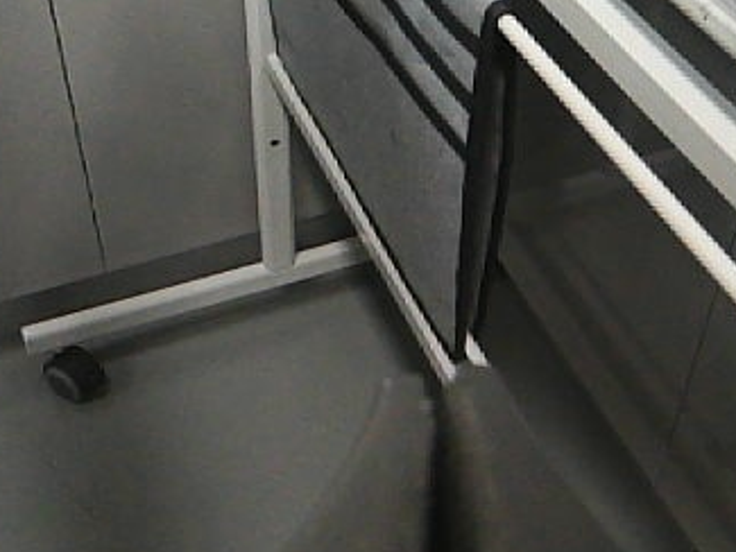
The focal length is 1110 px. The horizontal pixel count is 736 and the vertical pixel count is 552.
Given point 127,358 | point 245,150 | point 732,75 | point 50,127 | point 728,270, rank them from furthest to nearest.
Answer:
point 127,358
point 245,150
point 50,127
point 728,270
point 732,75

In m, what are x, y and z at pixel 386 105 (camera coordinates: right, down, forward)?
(0.012, -0.117, 0.756)

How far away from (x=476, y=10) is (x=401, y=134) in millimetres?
172

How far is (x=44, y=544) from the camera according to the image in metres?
1.201

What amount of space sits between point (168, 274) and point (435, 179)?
0.673m

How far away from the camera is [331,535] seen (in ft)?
0.280

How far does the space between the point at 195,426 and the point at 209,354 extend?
0.334 feet

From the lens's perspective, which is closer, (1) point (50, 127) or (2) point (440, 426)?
(2) point (440, 426)

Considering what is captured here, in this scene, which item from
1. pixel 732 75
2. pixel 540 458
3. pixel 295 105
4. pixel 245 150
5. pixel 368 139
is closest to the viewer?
pixel 540 458

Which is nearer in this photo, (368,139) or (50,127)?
(368,139)

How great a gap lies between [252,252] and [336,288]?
13.8 cm

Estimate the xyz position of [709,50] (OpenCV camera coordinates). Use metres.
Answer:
(0.125, -0.082, 0.393)

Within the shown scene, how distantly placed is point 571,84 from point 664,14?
0.101m

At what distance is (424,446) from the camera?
0.326 feet

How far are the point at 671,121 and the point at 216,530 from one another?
886 mm

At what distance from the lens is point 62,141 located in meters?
1.123

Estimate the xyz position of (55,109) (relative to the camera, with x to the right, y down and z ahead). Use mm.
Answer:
(-303, -163, 1092)

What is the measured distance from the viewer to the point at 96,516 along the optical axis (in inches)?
48.01

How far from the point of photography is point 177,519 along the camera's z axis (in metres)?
1.215

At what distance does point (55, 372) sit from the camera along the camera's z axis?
130.1 centimetres

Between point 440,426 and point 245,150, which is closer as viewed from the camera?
point 440,426

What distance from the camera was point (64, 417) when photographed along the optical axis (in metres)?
1.303

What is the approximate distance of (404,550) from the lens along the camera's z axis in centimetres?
8.5
